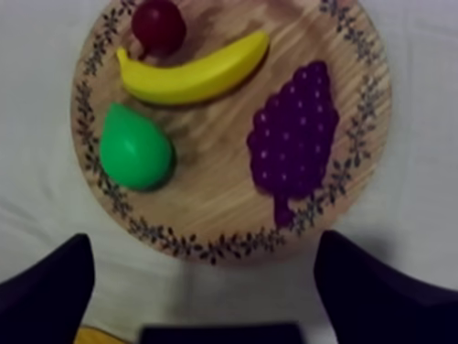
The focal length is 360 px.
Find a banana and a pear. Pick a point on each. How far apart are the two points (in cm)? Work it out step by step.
Banana: pixel (186, 84), depth ~ 30.1 cm
Pear: pixel (135, 145), depth ~ 29.9 cm
Difference in the image plane ~ 6.9 cm
Depth difference = 30.1 - 29.9 = 0.2 cm
Total distance = sqrt(difference in the image plane**2 + depth difference**2) = sqrt(6.9**2 + 0.2**2) = 6.9 cm
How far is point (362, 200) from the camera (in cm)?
28.9
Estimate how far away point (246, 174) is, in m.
0.323
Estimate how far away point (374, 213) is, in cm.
28.5
